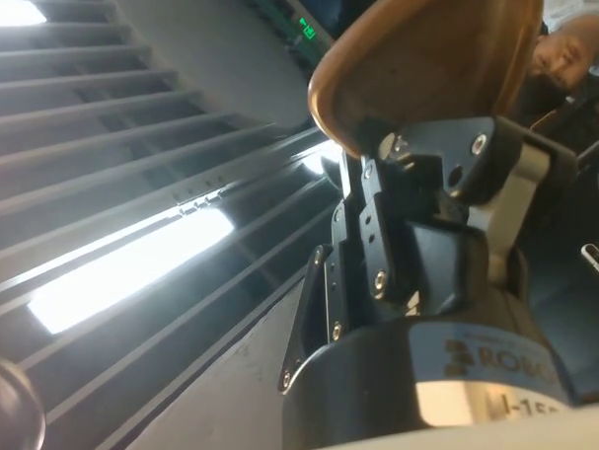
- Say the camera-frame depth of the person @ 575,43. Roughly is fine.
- around 5 feet
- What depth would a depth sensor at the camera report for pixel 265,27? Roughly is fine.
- around 16 feet
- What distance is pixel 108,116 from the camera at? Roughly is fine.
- around 10 feet
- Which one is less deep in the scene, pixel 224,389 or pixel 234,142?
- pixel 224,389
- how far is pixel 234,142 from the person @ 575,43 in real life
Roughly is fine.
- around 7 feet
